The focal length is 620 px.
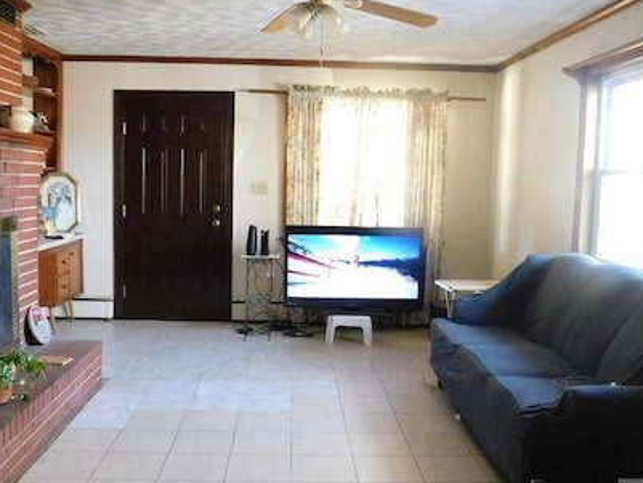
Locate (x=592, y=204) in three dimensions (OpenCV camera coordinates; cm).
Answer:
(177, -24, 406)

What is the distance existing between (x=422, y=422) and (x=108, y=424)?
5.67 feet

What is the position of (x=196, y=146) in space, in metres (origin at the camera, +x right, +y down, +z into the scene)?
(-1.15, -0.87, 5.61)

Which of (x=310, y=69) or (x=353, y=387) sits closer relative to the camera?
(x=353, y=387)

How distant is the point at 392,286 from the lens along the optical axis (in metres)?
5.30

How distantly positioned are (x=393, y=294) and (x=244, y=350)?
4.50ft

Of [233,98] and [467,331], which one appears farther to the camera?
[233,98]

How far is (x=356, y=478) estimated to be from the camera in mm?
2804

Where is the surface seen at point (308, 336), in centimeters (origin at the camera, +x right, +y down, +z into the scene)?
(-11, 82, 535)

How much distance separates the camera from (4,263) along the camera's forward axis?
3.47m

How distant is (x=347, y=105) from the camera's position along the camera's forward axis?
5553 mm

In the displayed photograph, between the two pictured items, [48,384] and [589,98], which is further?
[589,98]

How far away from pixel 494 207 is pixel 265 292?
2.25 m

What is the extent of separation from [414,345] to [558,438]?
279cm

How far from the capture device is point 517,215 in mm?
5139

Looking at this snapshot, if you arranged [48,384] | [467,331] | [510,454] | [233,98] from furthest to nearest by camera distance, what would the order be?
1. [233,98]
2. [467,331]
3. [48,384]
4. [510,454]

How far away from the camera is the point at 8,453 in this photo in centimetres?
259

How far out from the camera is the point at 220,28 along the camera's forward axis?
436cm

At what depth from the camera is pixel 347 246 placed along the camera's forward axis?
524 cm

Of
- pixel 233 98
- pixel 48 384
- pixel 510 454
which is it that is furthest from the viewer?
pixel 233 98

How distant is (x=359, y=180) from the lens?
556cm

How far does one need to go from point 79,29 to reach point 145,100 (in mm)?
1109

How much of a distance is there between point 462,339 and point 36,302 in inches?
106
